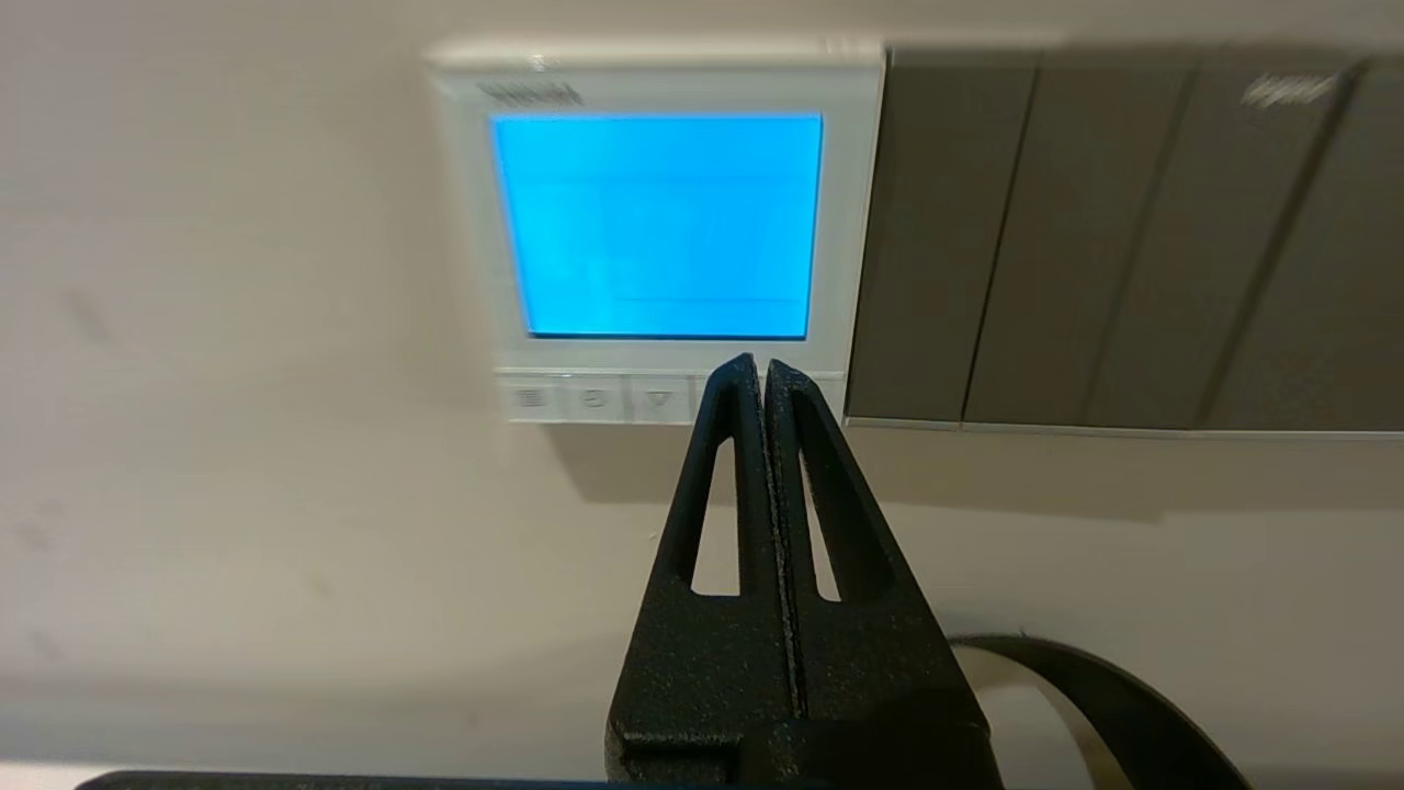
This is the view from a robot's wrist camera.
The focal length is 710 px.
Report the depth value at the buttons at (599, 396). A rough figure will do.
18 centimetres.
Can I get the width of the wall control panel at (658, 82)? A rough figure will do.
8 centimetres.
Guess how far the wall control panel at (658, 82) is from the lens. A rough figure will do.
13 centimetres.
